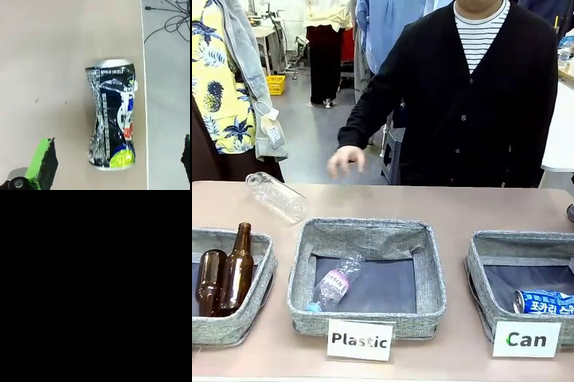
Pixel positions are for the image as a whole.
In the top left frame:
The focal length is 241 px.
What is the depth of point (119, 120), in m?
0.238
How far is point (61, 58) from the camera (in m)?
0.272
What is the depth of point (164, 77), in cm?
120.9
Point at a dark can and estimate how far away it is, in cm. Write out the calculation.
Pixel: (112, 114)
Edges: (111, 59), (114, 170)
Size in pixels = √((114 − 111)² + (170 − 59)²) = 111 px
True size ≈ 11.1 cm
Depth = focal length × true size ÷ size in pixels = 241 × 11.1 ÷ 111 = 24.1 cm
